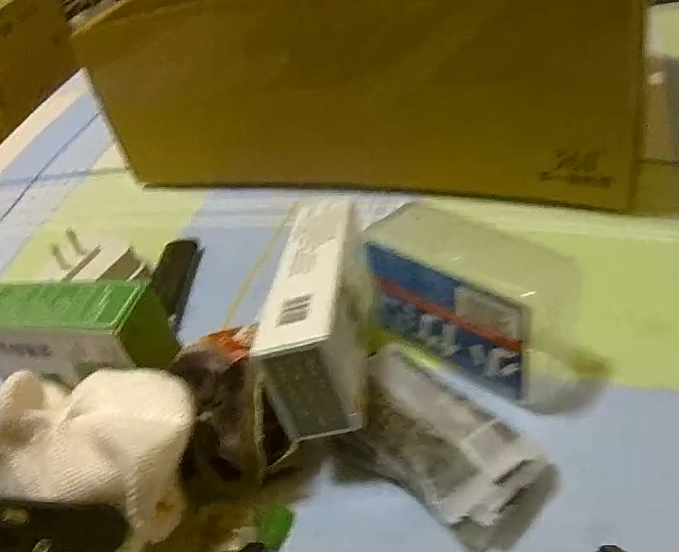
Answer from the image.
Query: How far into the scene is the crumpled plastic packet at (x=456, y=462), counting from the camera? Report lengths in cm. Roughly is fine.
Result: Estimated at 20 cm.
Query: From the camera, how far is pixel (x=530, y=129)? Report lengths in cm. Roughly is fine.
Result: Roughly 30 cm.
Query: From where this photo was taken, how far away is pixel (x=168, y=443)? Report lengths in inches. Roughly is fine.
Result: I'd estimate 8 in.
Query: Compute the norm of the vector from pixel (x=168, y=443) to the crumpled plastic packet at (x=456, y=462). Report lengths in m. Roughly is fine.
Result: approx 0.10 m
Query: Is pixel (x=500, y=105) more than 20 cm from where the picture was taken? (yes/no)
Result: yes
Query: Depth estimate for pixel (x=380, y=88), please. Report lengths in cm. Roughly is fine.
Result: I'd say 32 cm.
